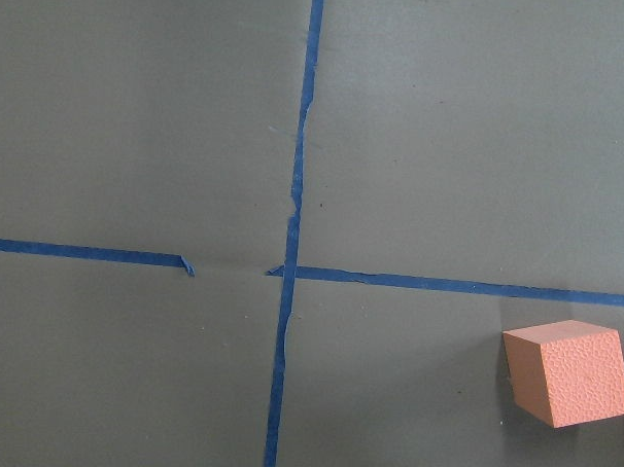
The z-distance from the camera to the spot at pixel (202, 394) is 38.6cm.
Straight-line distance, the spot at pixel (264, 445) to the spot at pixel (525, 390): 21.1cm.
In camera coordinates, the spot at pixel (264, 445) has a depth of 38.4cm.
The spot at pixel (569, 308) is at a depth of 39.6cm.
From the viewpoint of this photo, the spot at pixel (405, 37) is 40.6cm away.
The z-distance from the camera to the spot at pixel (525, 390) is 36.6cm.
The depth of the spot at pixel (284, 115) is 40.0cm.
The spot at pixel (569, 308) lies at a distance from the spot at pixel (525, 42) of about 23.0cm.
